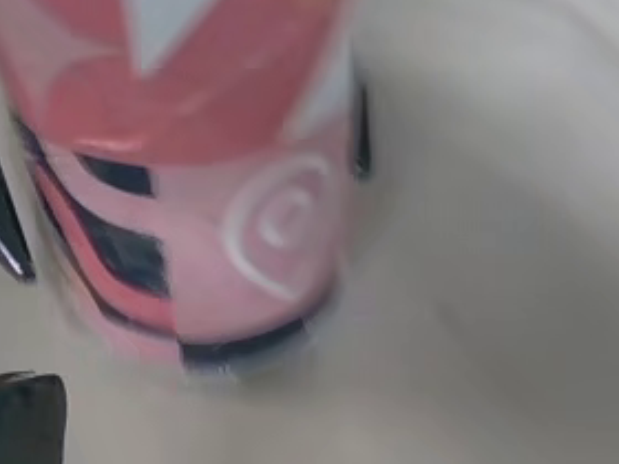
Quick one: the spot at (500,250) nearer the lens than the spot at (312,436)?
No
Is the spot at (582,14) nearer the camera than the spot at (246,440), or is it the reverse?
spot at (246,440)
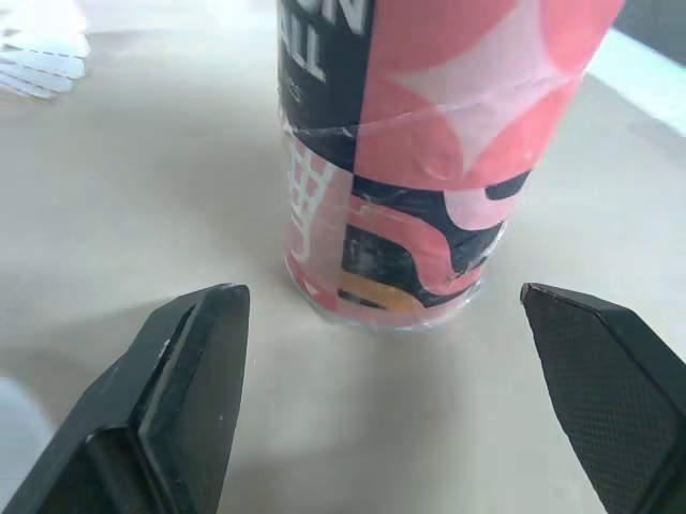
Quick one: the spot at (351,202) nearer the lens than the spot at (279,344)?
Yes
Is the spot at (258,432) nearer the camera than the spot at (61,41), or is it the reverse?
spot at (258,432)
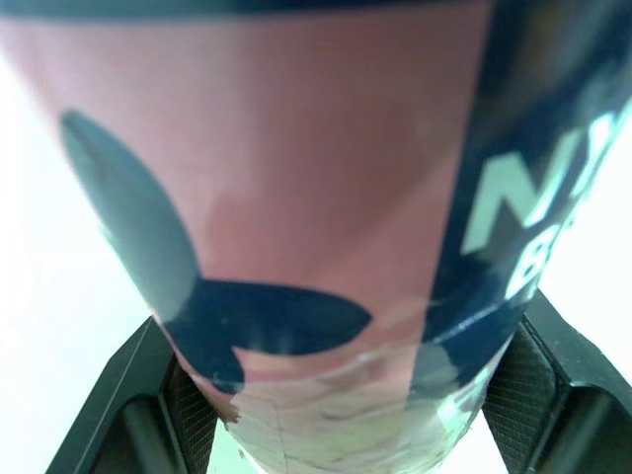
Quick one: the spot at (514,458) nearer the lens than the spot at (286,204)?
No
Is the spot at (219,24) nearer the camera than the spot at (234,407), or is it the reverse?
spot at (219,24)
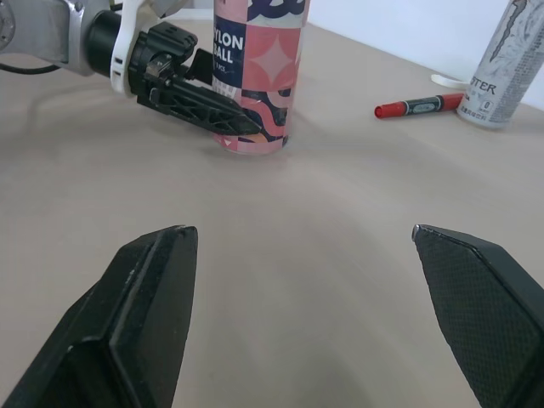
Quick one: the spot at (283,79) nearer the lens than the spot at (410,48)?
Yes
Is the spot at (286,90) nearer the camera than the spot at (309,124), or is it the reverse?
spot at (286,90)
